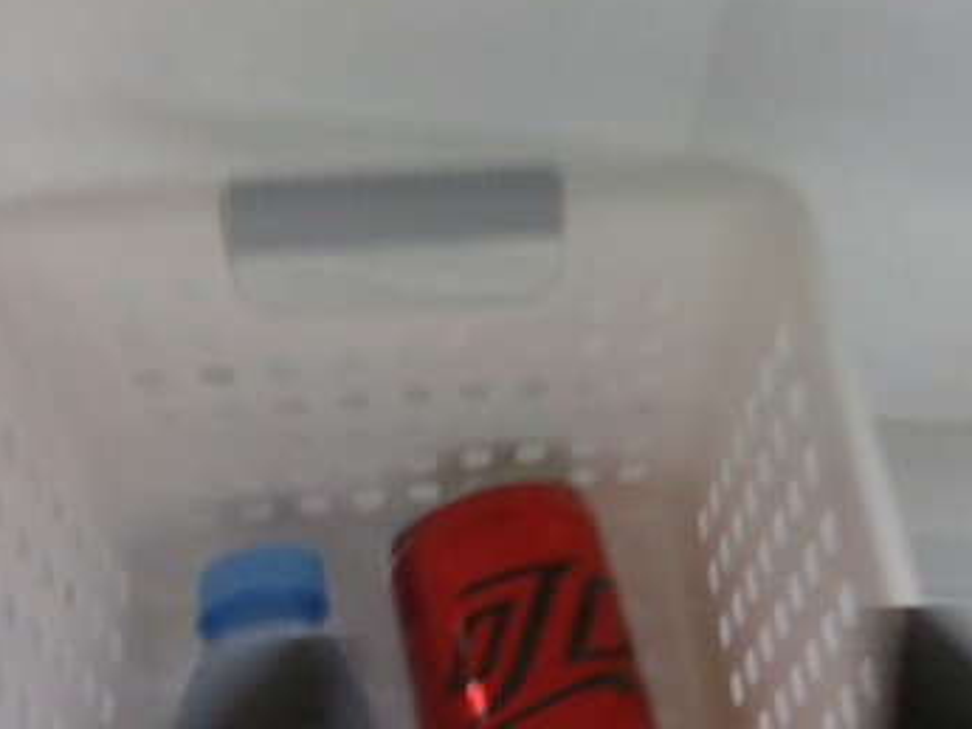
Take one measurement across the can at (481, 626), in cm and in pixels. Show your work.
Real size ≈ 5.4 cm
Endpoints: (405, 643), (617, 597)
Apparent size = √((617 - 405)² + (643 - 597)²) = 217 px
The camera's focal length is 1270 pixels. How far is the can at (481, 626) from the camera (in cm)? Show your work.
Depth = focal length · real size / apparent size = 1270 · 5.4 / 217 = 31.6 cm
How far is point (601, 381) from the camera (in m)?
0.31
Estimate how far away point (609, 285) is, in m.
0.29
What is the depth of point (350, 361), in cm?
29.5
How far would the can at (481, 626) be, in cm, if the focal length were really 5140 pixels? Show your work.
Depth = focal length · real size / apparent size = 5140 · 5.4 / 217 = 127.9 cm
